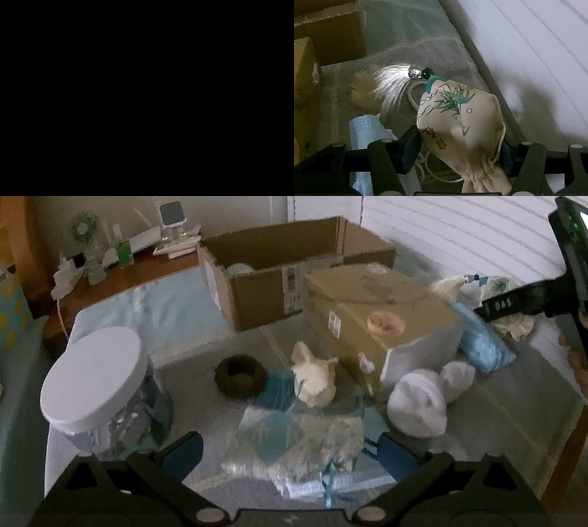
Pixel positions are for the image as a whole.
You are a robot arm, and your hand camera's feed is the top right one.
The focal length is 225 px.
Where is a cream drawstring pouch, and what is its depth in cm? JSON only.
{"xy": [463, 114], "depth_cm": 11.2}
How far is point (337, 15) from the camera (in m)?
0.18
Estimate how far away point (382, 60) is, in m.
0.23
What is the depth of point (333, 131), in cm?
17.1
